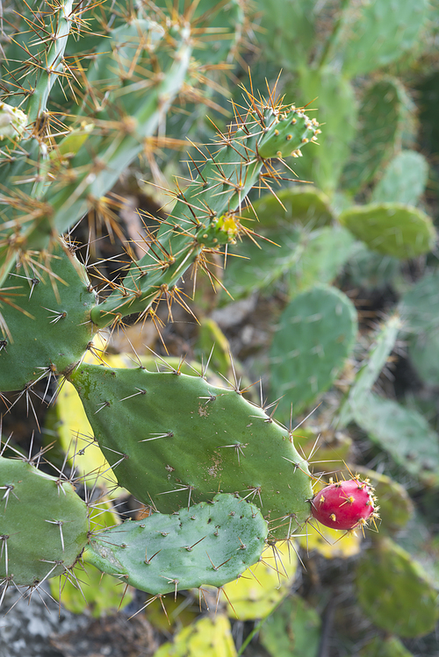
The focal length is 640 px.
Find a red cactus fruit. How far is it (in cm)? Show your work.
Location: (345, 504)
Edges: (312, 510), (376, 498)
Apparent size = sqrt((376 - 312)^2 + (510 - 498)^2) = 65 px
Real size: about 4.8 cm
Distance from the camera = focal length * real size / apparent size = 640 * 4.8 / 65 = 47.3 cm
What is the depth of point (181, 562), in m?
0.491
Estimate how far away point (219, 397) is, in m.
0.505
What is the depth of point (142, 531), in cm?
50.7
